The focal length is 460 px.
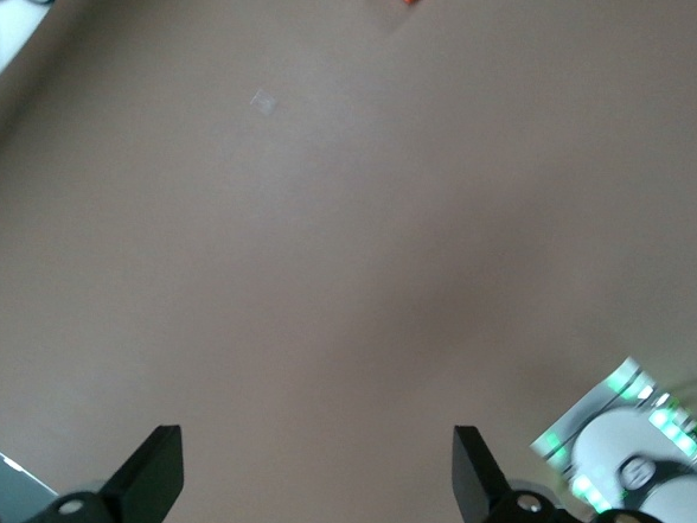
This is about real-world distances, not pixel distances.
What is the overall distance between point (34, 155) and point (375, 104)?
1.544 feet

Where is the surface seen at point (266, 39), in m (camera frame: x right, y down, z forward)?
(-0.107, -0.289, 0.595)

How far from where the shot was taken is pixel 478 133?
62.1 cm

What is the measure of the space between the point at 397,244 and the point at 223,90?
1.032ft

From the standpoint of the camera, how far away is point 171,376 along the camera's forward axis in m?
0.69

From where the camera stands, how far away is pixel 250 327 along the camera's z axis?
0.68 m

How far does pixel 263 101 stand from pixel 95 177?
0.843ft

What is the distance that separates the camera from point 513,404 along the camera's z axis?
2.307 feet

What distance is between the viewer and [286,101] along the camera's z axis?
61.1 cm

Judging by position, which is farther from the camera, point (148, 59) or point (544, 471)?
point (544, 471)

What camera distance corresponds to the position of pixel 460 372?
69.2 cm

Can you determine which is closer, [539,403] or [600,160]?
[600,160]

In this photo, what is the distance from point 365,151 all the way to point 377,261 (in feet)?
0.51

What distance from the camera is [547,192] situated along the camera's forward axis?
637mm

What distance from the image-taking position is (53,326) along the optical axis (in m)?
0.68

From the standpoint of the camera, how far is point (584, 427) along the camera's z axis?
708mm

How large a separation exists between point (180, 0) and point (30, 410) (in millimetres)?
642

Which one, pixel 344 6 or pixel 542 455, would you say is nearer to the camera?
pixel 344 6

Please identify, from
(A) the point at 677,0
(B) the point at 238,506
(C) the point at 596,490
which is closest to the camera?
(A) the point at 677,0

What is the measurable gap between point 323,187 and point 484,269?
258mm

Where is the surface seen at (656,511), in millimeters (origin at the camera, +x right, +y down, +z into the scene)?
(369, 300, 547)

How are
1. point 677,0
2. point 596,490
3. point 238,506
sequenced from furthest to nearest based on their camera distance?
point 238,506 → point 596,490 → point 677,0

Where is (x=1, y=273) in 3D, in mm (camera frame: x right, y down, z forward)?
(-502, 17, 659)
